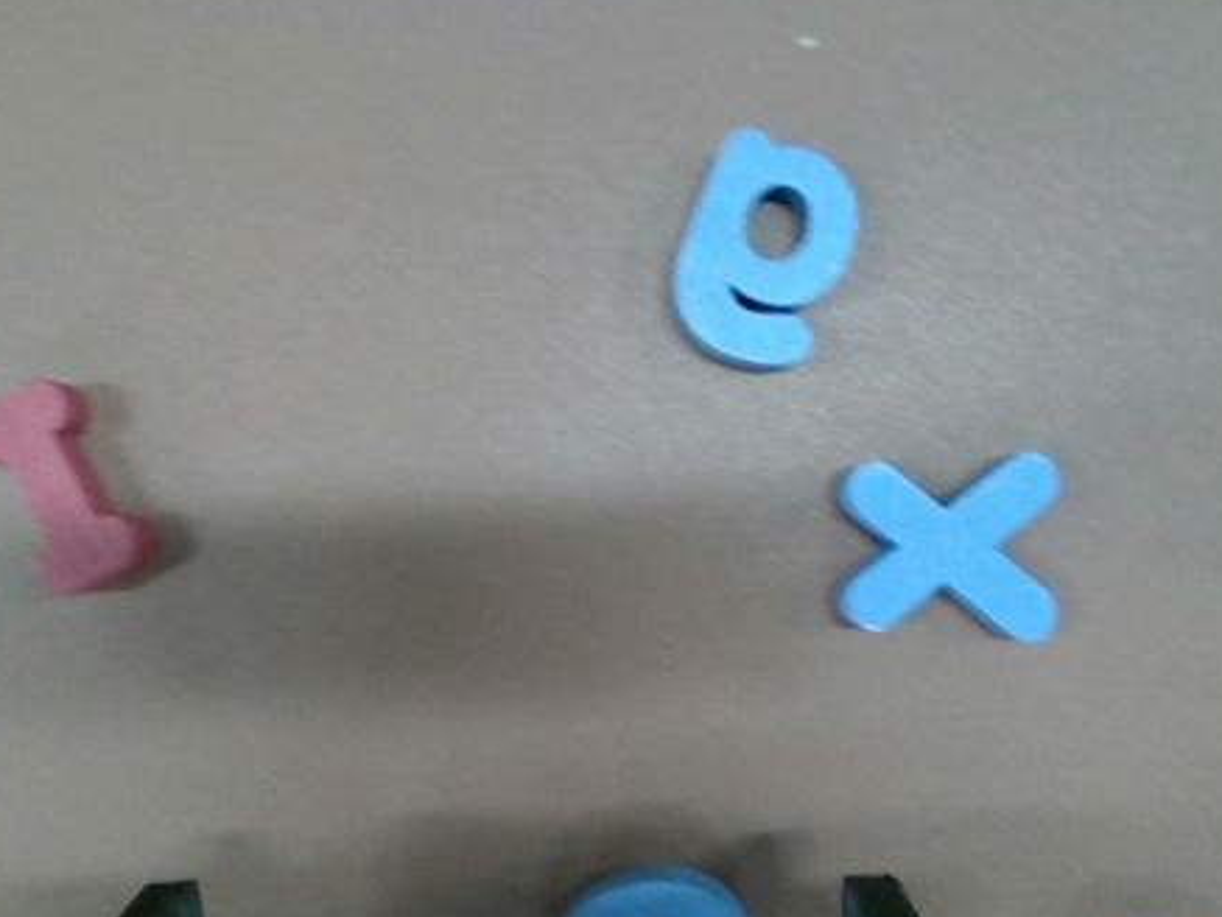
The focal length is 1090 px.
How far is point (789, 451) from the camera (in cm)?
17.0
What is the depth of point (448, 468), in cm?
17.1
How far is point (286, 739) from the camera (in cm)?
17.2
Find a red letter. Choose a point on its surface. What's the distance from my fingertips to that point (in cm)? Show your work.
Where the fingertips would meet: pixel (525, 896), depth ≈ 16.4 cm
Red letter: pixel (62, 490), depth ≈ 16.5 cm
Ahead = object depth - fingertip depth = 16.5 - 16.4 = 0.1 cm
Right of the fingertips ≈ -7.1 cm
Down from the fingertips ≈ -6.2 cm
Distance = √(ahead² + right² + down²) = √(0.1² + (-7.1)² + (-6.2)²) = 9.4 cm
